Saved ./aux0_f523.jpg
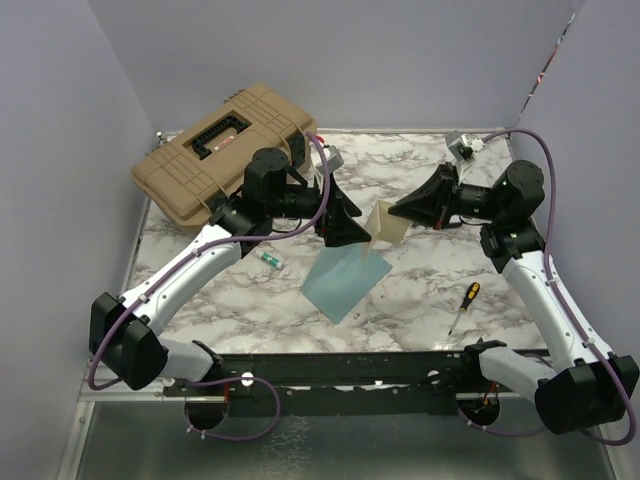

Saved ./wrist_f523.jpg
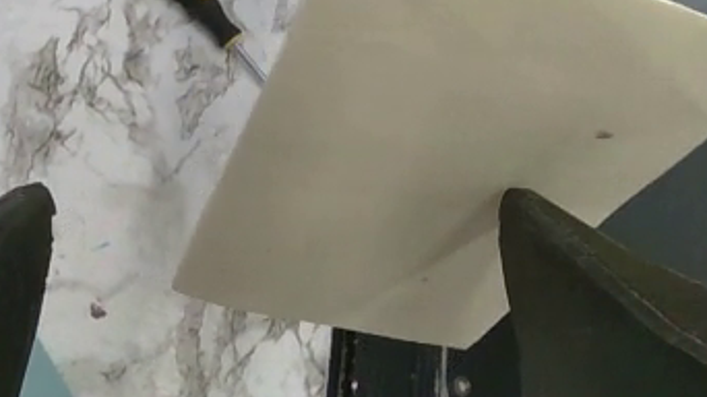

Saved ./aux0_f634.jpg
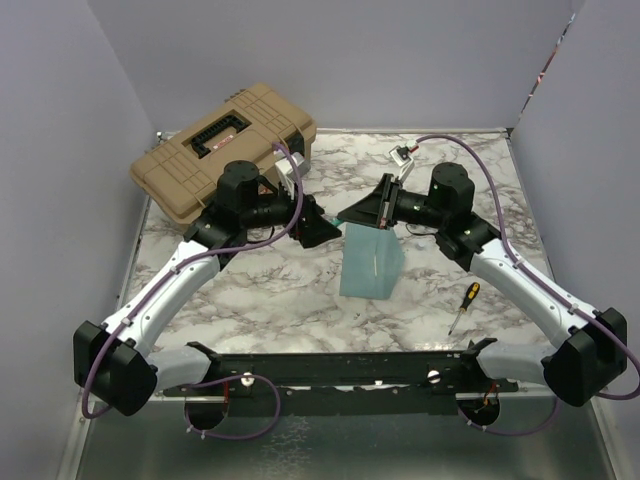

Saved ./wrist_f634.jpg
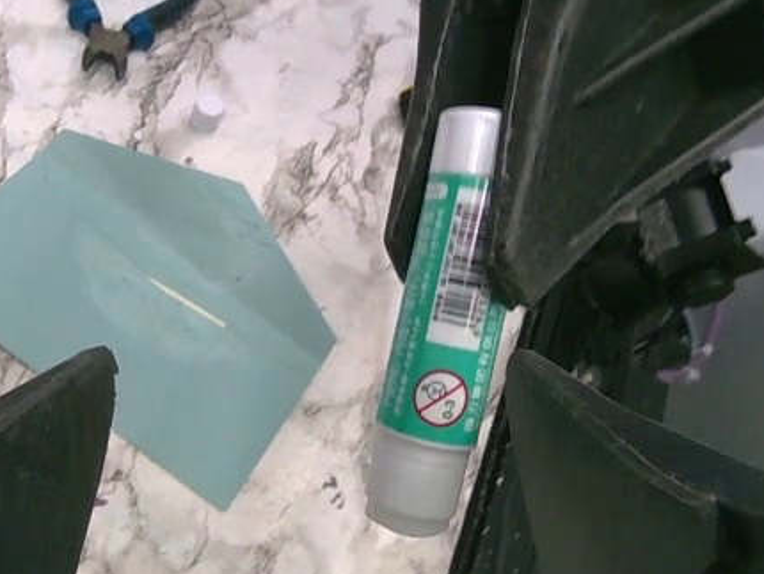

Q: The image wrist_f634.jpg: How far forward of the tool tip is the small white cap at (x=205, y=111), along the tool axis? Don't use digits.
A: three hundred eleven millimetres
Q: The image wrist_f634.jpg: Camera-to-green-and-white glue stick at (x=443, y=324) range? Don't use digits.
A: one hundred twenty-two millimetres
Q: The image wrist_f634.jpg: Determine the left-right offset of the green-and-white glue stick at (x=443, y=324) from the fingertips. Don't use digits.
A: twenty-five millimetres right
